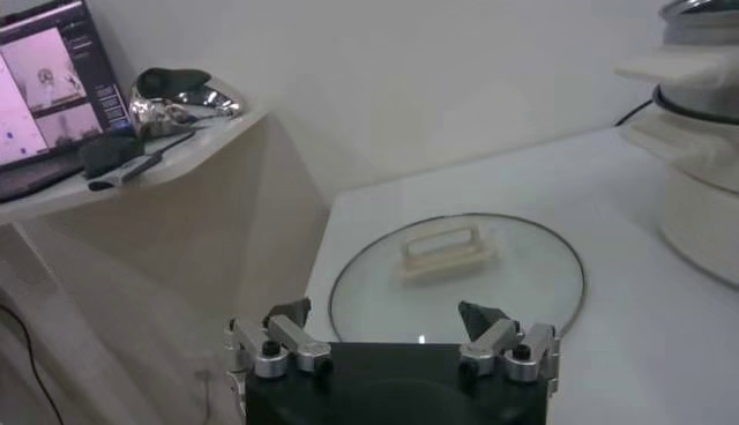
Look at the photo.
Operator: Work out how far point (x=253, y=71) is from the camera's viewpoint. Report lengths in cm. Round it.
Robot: 68 centimeters
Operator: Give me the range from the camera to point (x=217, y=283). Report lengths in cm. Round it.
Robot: 90 centimeters
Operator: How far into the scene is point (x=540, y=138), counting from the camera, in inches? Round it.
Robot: 28 inches
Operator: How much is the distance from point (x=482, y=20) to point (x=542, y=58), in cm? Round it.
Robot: 12 centimeters
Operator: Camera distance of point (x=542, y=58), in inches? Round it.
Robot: 25 inches
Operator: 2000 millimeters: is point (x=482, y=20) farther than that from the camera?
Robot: no
